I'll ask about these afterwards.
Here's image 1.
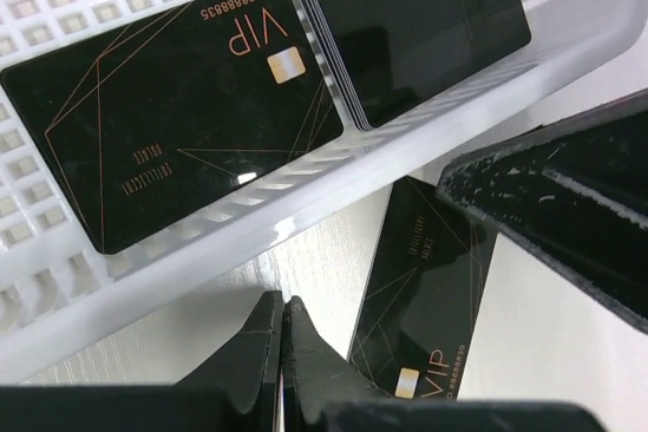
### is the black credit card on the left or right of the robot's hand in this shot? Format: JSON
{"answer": "left"}

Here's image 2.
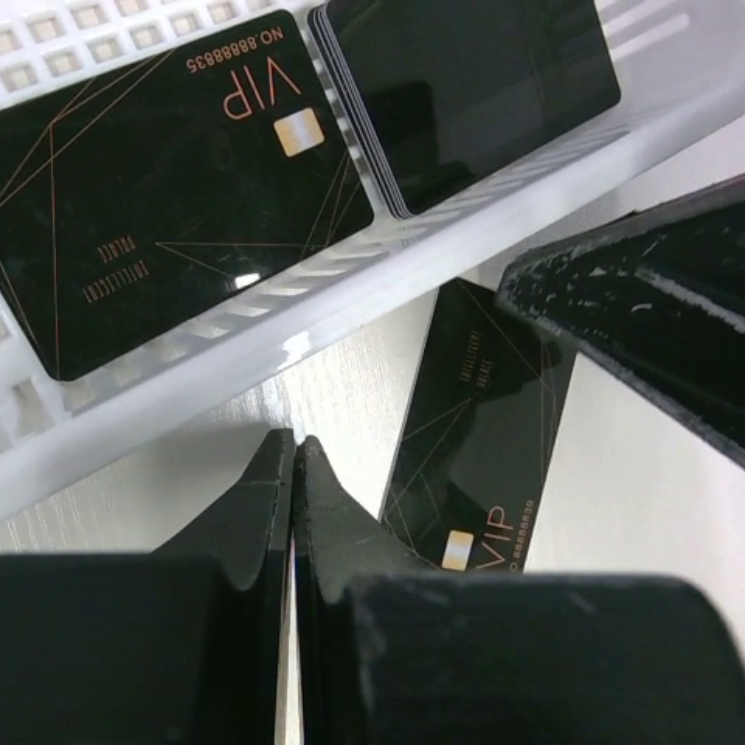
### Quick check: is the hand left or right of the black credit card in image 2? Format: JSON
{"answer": "right"}

